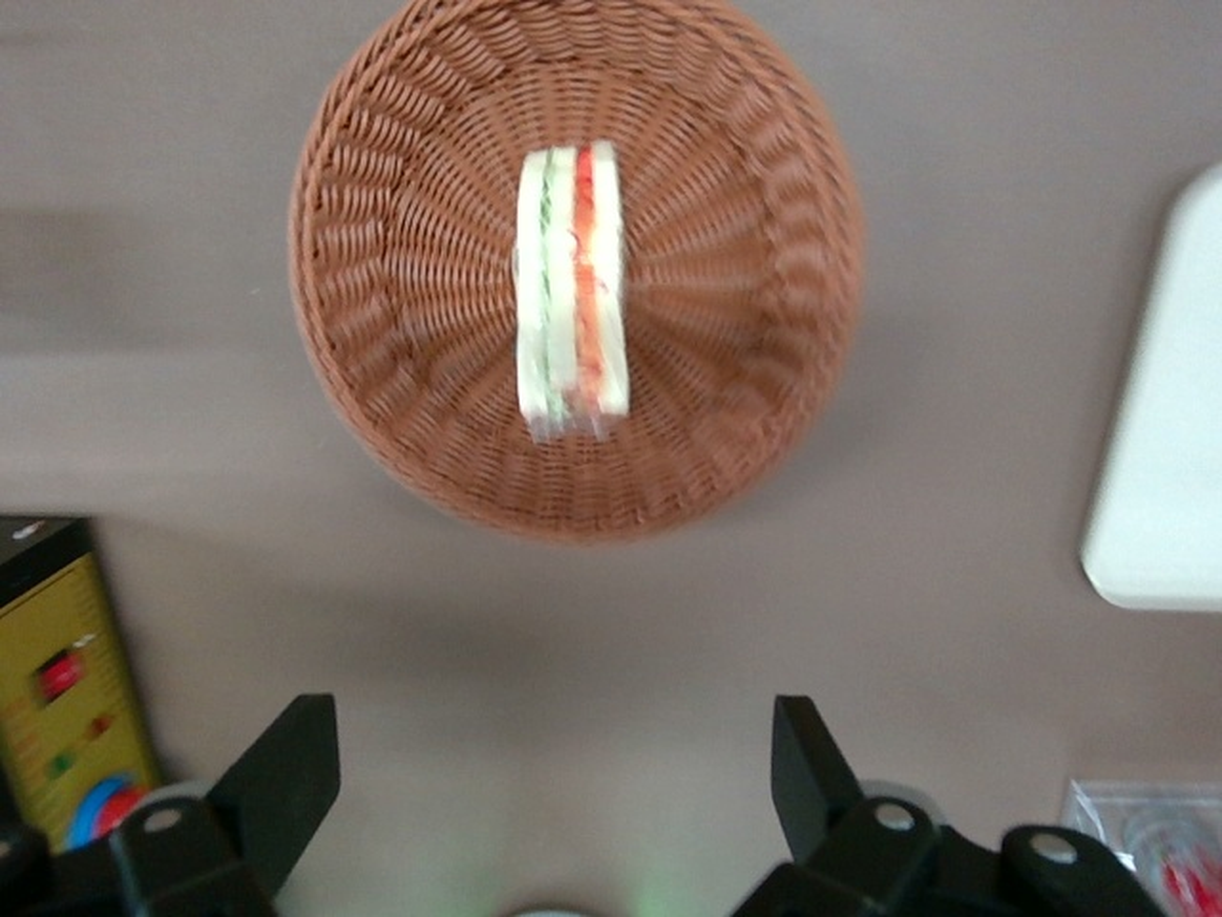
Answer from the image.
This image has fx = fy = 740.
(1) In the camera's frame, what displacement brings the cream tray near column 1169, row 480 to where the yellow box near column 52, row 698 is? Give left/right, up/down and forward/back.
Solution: 698 mm to the left, 137 mm down, 3 mm forward
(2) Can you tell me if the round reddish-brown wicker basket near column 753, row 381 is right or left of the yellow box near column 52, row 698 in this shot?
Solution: Right
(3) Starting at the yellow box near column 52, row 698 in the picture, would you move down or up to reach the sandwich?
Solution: Up
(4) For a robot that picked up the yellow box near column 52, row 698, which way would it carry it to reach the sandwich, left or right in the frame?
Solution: Right
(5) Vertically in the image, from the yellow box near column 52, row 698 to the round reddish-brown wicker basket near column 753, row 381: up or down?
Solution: Up
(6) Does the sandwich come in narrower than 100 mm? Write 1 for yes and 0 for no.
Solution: 1
